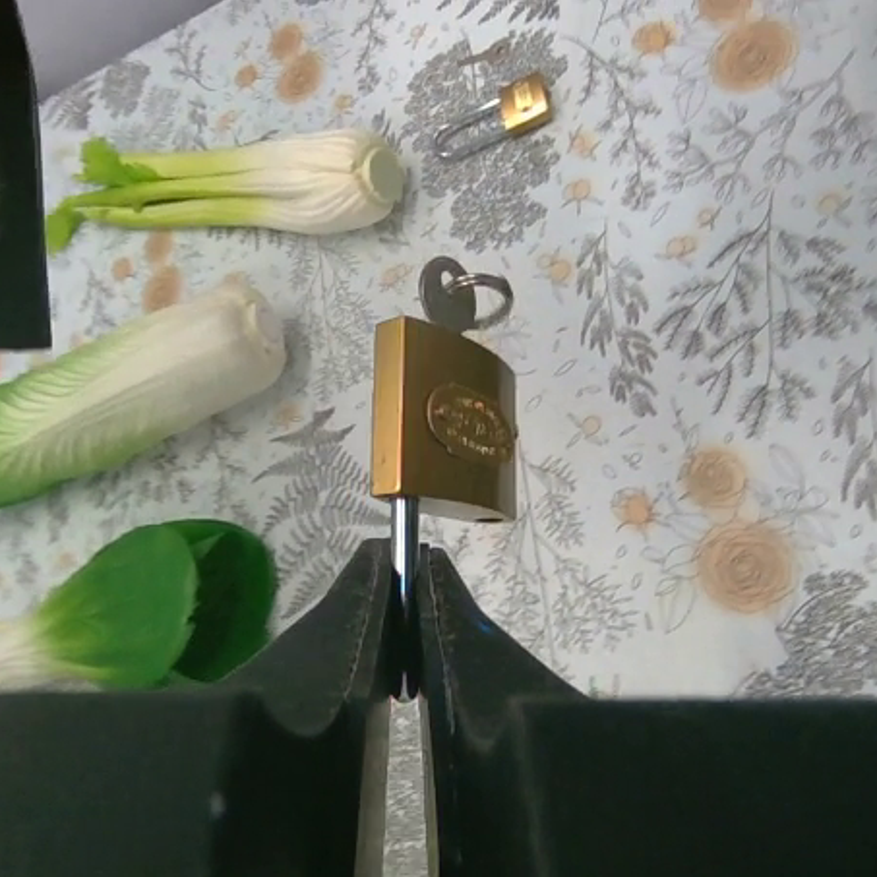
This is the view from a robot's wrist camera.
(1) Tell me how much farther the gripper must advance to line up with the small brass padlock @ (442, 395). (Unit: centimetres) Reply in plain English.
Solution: Along where the gripper points, the separation between its tips and the small brass padlock @ (442, 395) is 1.2 centimetres.
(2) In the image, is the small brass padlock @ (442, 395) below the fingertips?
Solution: No.
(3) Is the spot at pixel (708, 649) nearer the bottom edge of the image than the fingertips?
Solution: Yes.
